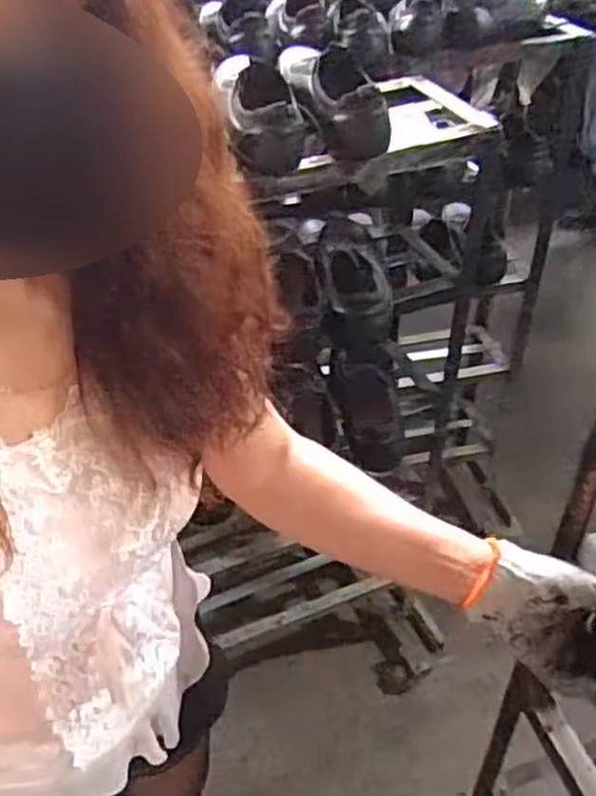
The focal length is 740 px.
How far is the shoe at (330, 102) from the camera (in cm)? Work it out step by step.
Opposite edges: (305, 45), (373, 158)
True span across the line of sight ≈ 16.8 cm
Apparent span = √((373 - 305)² + (158 - 45)²) = 132 px
Depth = focal length × true span / apparent span = 740 × 16.8 / 132 = 94.2 cm
